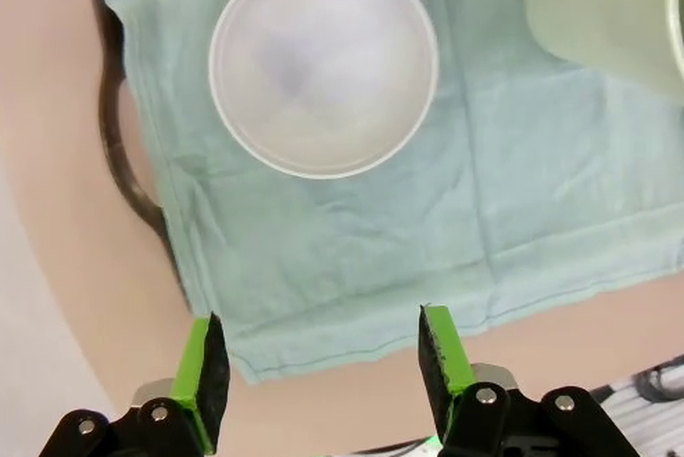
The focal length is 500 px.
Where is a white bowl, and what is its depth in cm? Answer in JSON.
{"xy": [325, 65], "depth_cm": 28.9}
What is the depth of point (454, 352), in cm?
12.5
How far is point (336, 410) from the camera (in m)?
0.387
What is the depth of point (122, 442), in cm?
8.9
